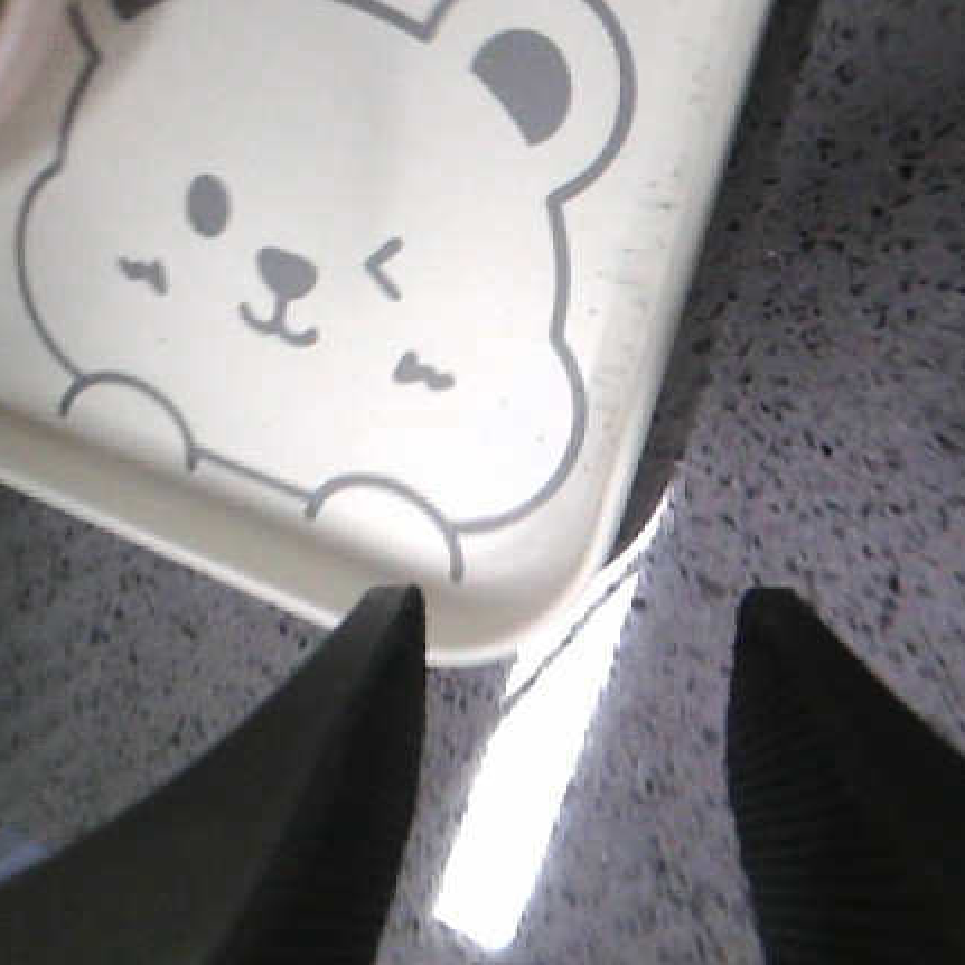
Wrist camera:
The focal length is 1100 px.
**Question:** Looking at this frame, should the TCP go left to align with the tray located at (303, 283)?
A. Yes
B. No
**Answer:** A

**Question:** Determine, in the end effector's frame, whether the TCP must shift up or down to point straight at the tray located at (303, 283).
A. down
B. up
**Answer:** B

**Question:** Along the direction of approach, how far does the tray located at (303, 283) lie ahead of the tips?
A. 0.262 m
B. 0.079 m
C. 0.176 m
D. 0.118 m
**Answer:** B

